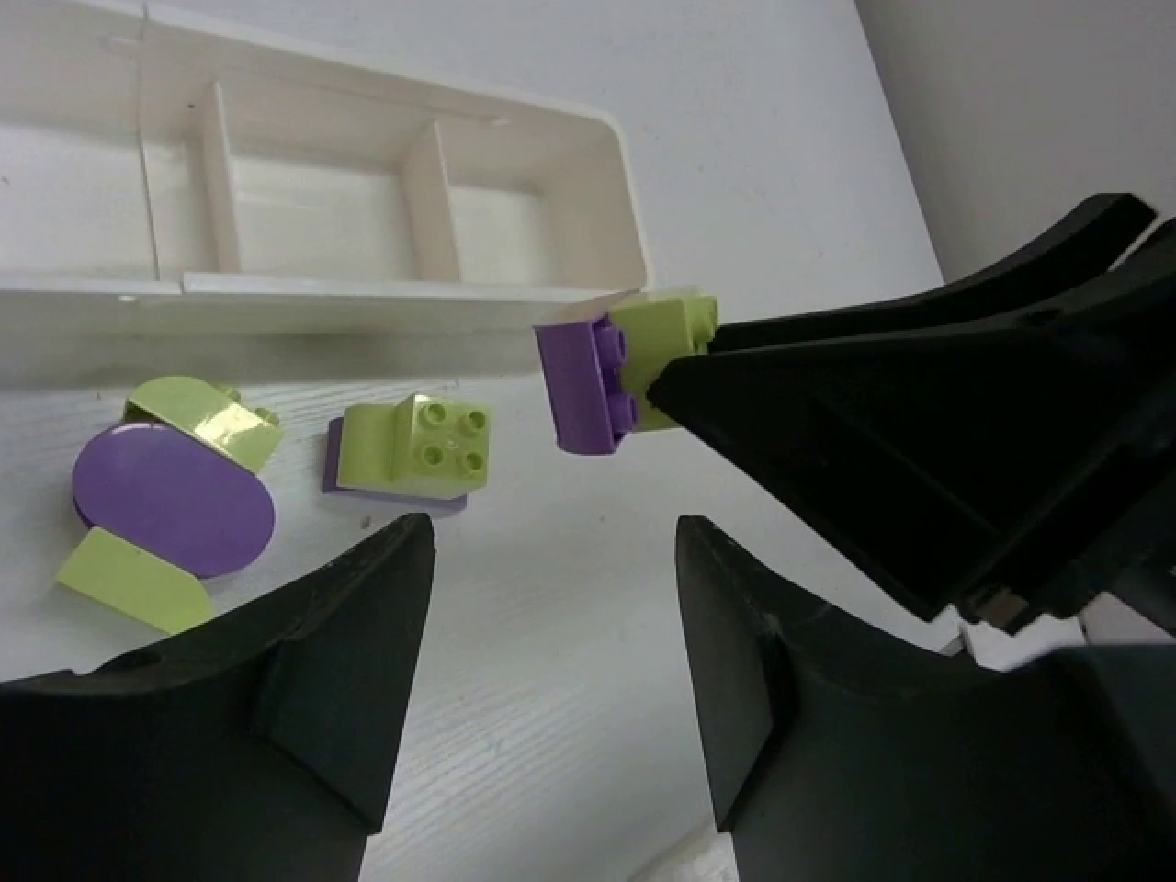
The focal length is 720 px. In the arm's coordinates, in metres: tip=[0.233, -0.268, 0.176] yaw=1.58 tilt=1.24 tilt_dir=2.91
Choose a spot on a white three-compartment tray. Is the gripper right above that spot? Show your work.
White three-compartment tray: at (607, 157)
Spot straight below the gripper: (332, 591)
Gap right in the image ~ 0.095 m
Gap up in the image ~ 0.206 m
Image right, in the arm's axes = (cos(yaw), sin(yaw)) = (cos(1.58), sin(1.58)) = (-0.009, 1.000)
Image up, in the arm's axes = (-sin(yaw), cos(yaw)) = (-1.000, -0.009)
Move = gap right * image right + gap up * image up = 0.095 * (-0.009, 1.000) + 0.206 * (-1.000, -0.009) = (-0.207, 0.093) m
New position = tip + move = (0.233, -0.268) + (-0.207, 0.093) = (0.026, -0.175) m
Length of the move = sqrt((-0.207)**2 + 0.093**2) = 0.227 m
Lined up (within 0.02 m)? 0.227 >= 0.02, so no
